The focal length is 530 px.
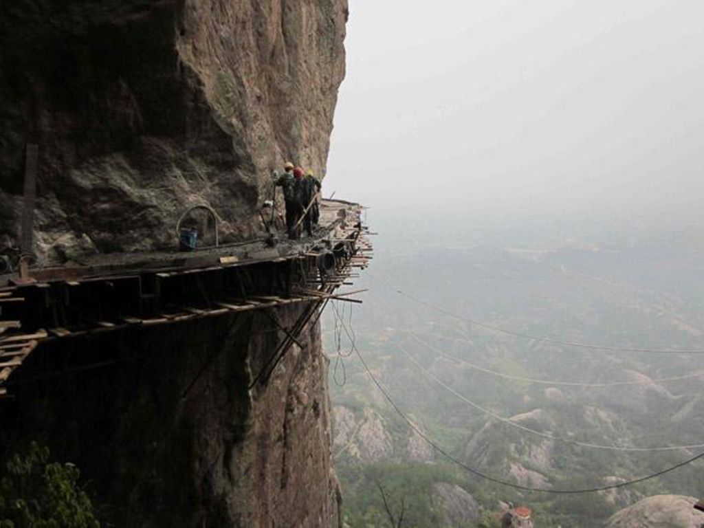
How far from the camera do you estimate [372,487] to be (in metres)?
45.3

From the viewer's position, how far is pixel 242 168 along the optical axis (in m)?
10.0

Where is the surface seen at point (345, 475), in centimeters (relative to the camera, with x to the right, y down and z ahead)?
(-61, 1982, 4950)

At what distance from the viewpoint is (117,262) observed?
8.20 metres

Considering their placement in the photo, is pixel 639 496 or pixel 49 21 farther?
pixel 639 496

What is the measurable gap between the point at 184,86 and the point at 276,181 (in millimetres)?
3481

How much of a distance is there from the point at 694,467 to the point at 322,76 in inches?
2267

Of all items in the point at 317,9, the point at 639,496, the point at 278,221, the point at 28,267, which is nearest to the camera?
the point at 28,267

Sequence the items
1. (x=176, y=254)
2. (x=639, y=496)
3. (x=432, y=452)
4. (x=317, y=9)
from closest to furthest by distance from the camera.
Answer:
(x=176, y=254) → (x=317, y=9) → (x=639, y=496) → (x=432, y=452)

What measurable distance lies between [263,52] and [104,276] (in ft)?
21.9

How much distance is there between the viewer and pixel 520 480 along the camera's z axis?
5169 centimetres

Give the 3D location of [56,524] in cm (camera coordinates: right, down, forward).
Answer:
(-312, 275, 557)

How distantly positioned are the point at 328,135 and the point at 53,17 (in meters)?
13.2

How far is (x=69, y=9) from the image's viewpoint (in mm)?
7609

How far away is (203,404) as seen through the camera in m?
9.23

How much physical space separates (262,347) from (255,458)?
2.11 m

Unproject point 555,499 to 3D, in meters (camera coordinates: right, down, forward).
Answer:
(17.67, 20.41, 45.75)

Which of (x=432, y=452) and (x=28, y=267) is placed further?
(x=432, y=452)

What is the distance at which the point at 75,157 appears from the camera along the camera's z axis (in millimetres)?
8031

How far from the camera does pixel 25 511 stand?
5.50 metres

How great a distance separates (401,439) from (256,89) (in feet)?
199

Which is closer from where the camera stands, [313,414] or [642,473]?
[313,414]

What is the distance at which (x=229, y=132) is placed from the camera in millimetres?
9484
